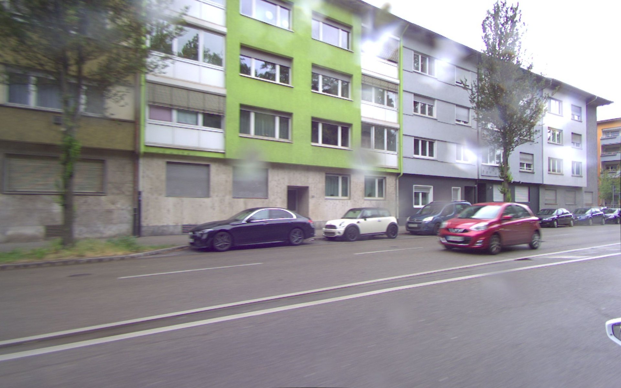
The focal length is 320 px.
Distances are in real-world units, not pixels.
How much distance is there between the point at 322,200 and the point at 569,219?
20.7 meters

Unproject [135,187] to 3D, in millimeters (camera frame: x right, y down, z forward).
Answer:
(-7405, -354, 13277)

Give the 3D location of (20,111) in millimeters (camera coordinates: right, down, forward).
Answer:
(-10253, -2855, 11152)

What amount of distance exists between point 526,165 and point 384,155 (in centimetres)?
1850

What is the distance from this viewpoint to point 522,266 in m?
7.31

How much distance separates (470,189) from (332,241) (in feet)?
58.3

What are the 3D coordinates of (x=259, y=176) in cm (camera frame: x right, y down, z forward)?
(-275, -99, 1642)

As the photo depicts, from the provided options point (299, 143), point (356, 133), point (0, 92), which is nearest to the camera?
point (0, 92)

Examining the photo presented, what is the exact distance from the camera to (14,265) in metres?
7.93

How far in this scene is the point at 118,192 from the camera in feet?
42.6

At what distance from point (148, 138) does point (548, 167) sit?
118 feet

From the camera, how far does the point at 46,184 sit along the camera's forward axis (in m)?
11.9

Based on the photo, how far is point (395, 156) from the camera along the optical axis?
21336 millimetres

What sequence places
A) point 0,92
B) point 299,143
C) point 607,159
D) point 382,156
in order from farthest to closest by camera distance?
point 607,159 → point 382,156 → point 299,143 → point 0,92

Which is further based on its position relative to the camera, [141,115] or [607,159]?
[607,159]

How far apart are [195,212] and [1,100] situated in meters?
7.54

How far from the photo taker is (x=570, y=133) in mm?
34544

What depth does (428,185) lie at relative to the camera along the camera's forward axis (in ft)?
77.1

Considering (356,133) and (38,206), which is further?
(356,133)

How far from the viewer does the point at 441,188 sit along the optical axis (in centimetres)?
2404

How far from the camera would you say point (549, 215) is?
76.2 ft

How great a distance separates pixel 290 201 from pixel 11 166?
12.0m

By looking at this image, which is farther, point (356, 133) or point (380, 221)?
point (356, 133)
